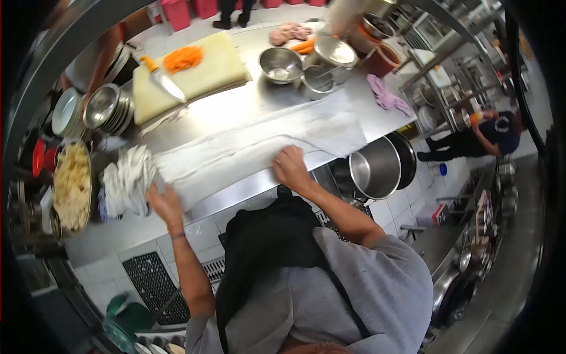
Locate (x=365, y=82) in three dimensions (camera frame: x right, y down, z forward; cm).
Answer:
(39.1, -40.7, 69.8)

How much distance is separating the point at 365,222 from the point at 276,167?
282 mm

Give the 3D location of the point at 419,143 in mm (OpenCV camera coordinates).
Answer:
(1594, -314, 1611)

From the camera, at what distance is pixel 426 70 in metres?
0.567

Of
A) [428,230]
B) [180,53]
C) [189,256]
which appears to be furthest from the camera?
[428,230]

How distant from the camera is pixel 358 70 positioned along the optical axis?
69.9 centimetres

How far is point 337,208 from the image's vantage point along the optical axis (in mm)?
454

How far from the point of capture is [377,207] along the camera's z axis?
4.782 ft

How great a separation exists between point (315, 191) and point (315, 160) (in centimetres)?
16.7

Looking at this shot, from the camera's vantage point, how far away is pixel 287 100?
2.073 ft

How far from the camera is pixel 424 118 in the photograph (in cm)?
110.4

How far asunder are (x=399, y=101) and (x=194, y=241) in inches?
61.94

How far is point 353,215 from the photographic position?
0.436 meters

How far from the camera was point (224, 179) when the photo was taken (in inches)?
21.13

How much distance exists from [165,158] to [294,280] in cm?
53.4

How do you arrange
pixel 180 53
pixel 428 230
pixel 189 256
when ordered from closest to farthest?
pixel 189 256 < pixel 180 53 < pixel 428 230

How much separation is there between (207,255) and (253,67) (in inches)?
49.09

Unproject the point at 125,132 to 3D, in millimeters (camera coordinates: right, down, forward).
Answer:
(-587, -144, 489)

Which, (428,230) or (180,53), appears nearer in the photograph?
(180,53)

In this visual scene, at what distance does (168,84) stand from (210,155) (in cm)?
33.6

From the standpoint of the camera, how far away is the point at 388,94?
69.9 centimetres

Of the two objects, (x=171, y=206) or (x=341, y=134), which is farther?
(x=341, y=134)
